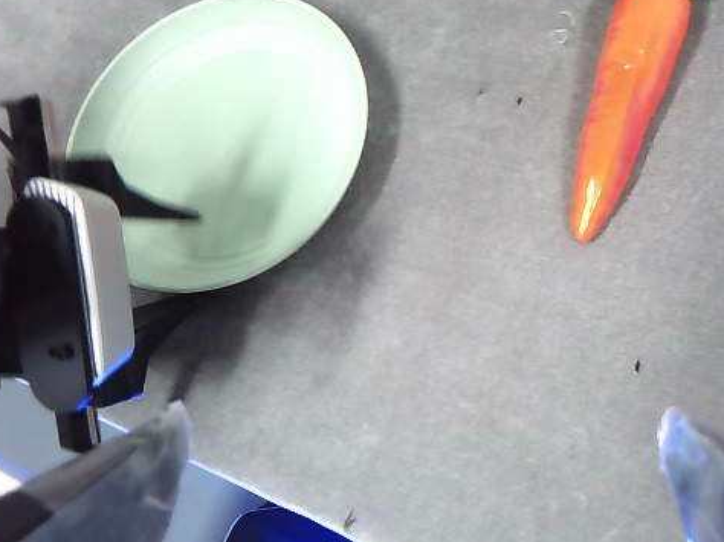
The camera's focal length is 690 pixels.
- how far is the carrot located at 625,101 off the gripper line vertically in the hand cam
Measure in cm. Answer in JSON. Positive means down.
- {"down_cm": -3.8}
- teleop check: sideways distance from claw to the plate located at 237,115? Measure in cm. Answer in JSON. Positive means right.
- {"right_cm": -12.1}
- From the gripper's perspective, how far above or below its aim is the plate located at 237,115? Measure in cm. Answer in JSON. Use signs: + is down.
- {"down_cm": -2.1}
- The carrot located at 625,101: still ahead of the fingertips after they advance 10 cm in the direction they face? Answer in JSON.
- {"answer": true}
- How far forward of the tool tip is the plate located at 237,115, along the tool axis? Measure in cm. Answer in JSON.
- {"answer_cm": 33.3}
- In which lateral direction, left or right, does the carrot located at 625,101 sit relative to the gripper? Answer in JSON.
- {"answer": "right"}
